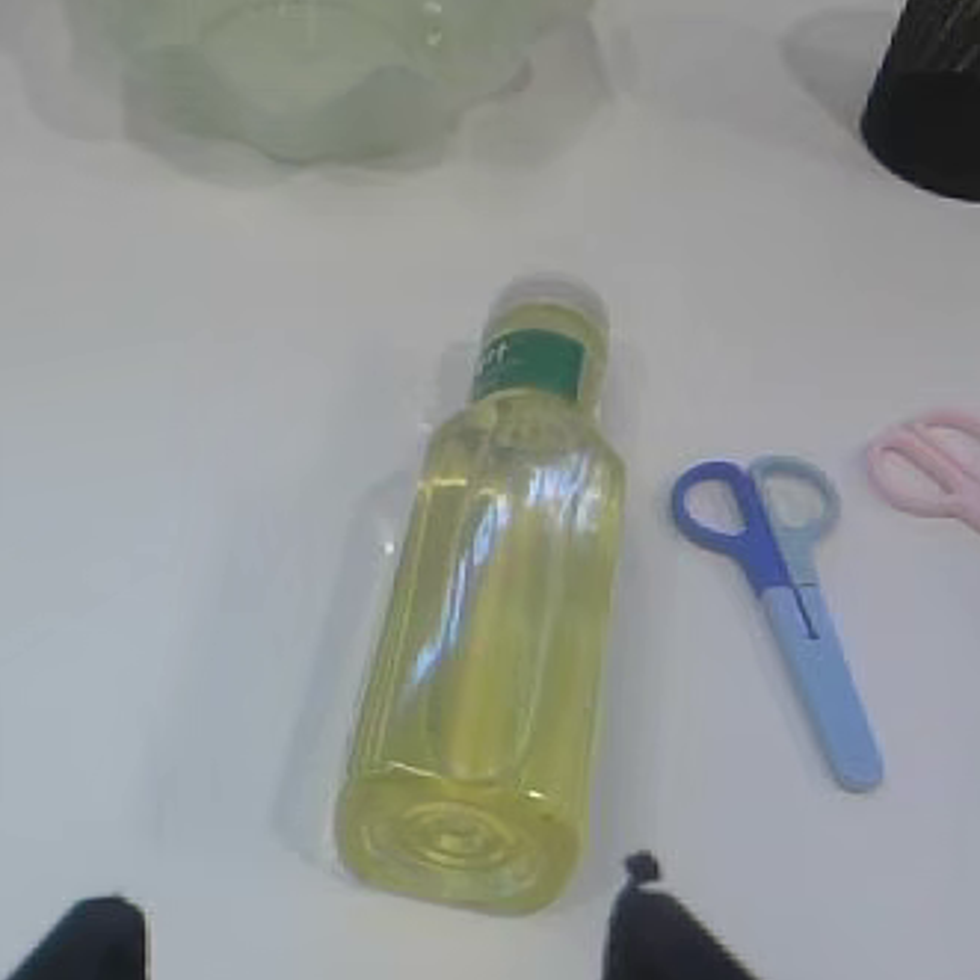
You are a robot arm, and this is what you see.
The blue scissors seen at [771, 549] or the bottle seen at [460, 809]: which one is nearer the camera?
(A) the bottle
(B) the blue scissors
A
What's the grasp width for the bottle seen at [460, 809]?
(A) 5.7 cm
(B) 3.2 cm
A
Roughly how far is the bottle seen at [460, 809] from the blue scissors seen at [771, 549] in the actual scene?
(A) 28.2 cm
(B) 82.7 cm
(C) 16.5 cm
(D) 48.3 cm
C
